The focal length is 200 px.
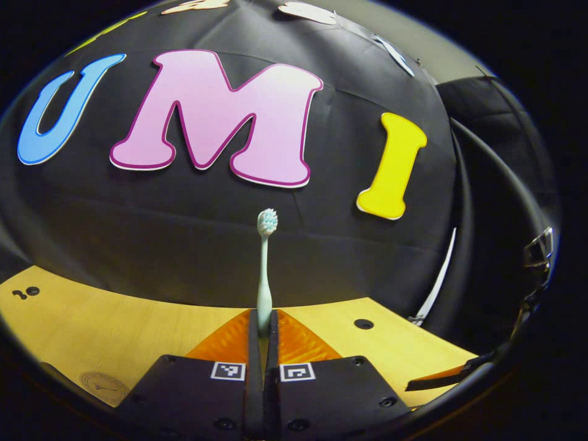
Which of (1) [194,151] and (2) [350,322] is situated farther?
(2) [350,322]

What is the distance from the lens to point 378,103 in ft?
1.257

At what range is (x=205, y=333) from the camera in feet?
0.938

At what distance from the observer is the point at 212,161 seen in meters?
0.296

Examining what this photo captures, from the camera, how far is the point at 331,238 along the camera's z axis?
1.374ft

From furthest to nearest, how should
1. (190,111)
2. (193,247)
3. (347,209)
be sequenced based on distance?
(347,209) → (193,247) → (190,111)

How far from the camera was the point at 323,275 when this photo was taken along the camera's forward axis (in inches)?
17.04

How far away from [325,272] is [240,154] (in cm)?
33.3

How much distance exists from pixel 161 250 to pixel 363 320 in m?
0.467

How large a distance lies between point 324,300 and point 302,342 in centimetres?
40.7

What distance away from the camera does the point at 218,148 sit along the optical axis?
295 mm

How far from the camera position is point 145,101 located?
0.696 feet

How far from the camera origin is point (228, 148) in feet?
1.004

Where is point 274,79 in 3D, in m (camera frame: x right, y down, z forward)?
(-0.023, -0.313, 0.290)

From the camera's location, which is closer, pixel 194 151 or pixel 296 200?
pixel 194 151

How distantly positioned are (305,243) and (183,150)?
307 millimetres

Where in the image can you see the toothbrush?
(265, 263)

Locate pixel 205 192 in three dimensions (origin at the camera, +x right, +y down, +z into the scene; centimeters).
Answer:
(-15.2, -5.6, 31.1)
